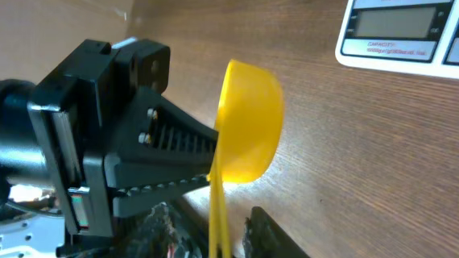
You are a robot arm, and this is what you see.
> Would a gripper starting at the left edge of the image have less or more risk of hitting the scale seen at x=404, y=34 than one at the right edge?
less
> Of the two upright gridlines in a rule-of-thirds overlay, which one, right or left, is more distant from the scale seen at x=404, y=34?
left
